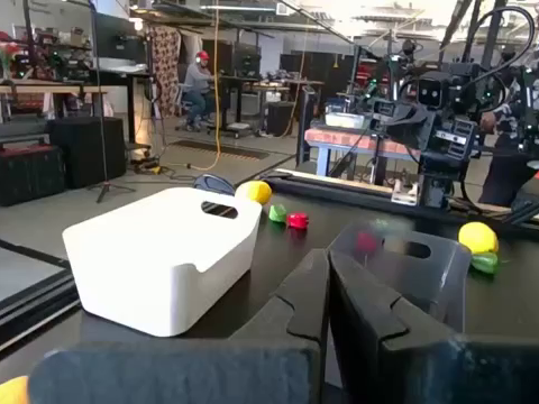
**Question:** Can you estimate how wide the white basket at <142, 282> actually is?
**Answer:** ~19.5 cm.

